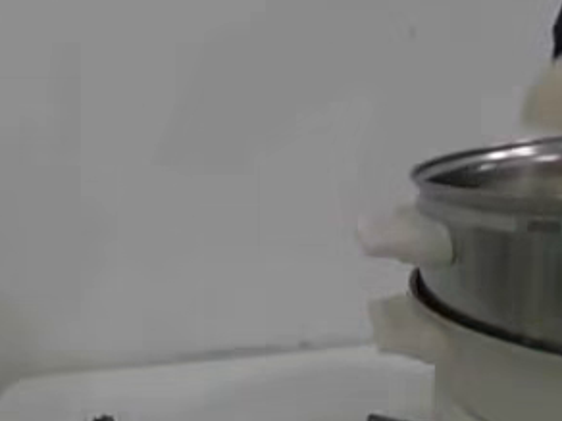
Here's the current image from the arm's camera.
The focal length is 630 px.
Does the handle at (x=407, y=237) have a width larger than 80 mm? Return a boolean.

False

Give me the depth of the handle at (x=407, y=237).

Around 34.7 cm.

